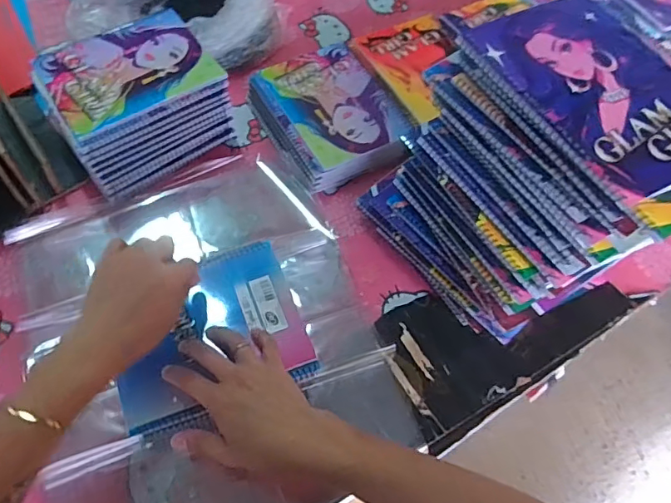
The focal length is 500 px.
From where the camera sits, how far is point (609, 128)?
1.374 feet

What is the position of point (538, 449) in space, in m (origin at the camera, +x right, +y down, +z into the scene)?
(0.561, 0.554, 1.523)

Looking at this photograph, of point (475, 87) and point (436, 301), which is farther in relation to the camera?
point (436, 301)

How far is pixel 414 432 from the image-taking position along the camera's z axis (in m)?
0.571

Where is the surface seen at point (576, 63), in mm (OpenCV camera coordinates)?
(203, -161, 447)

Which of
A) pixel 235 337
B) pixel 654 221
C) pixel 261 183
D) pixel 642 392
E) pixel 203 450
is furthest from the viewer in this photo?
pixel 642 392

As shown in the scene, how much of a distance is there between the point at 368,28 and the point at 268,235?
45.6cm

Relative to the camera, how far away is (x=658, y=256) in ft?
2.387

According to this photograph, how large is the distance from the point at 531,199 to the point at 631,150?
83 mm

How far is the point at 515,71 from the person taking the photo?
434 mm

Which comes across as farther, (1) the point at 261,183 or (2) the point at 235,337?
(1) the point at 261,183

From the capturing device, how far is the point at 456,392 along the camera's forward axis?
1.971ft

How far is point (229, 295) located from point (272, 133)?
0.279 meters

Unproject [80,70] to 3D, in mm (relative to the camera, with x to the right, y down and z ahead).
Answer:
(-321, -228, 590)

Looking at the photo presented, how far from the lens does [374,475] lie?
1.338 ft

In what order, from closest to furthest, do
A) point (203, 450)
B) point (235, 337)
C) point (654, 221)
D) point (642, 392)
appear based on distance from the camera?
point (654, 221) < point (203, 450) < point (235, 337) < point (642, 392)

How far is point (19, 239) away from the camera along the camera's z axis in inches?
23.18

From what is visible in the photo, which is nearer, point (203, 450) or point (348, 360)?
point (203, 450)

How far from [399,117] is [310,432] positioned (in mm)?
463

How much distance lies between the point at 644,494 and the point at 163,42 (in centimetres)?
168.3

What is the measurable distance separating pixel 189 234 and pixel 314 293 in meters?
0.181

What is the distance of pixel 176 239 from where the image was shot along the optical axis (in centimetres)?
63.4

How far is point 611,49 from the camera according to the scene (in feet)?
1.525
